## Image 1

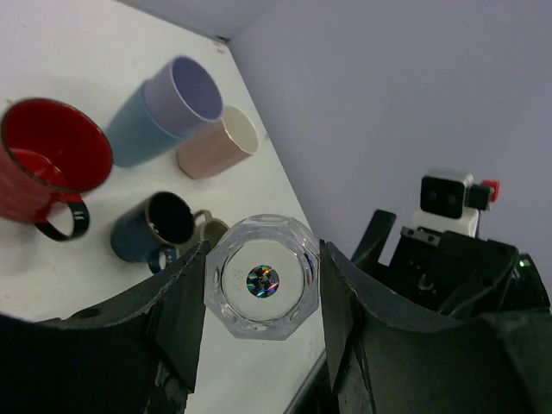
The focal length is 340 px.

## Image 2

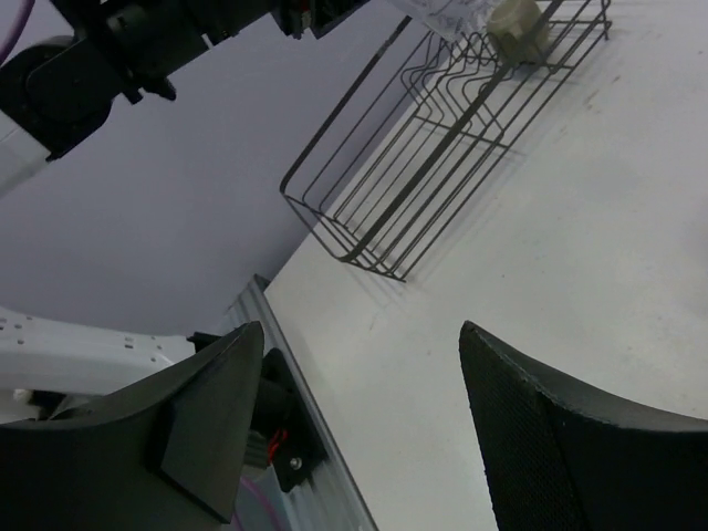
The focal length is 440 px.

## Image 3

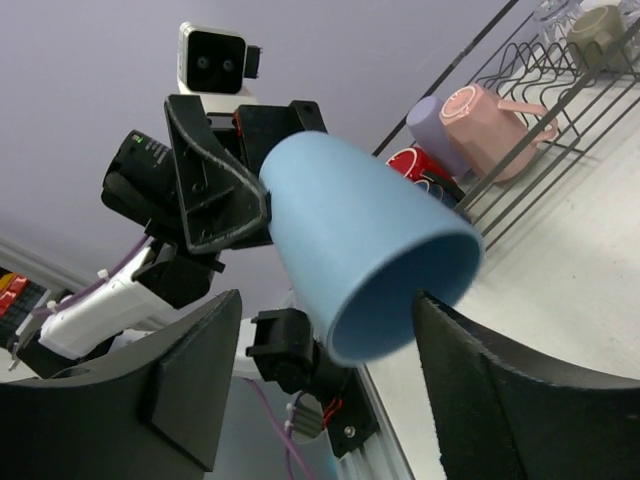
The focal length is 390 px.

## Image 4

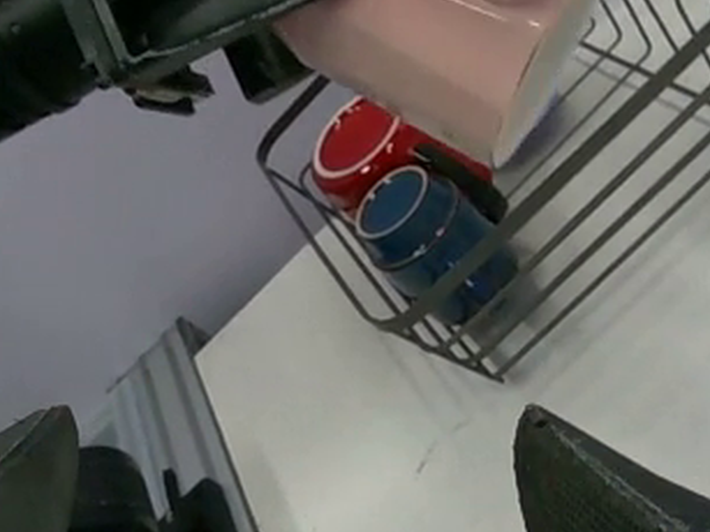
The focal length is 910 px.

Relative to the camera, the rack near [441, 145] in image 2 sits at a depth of 433 millimetres.
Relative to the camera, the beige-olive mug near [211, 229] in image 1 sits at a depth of 459 millimetres.
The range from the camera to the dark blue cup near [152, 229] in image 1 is 333 millimetres.
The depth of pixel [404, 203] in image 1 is 748 millimetres.
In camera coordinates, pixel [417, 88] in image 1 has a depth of 696 millimetres.
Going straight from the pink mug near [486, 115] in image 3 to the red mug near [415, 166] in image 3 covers 107 millimetres.
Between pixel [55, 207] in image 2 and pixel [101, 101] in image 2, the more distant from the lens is pixel [55, 207] in image 2.
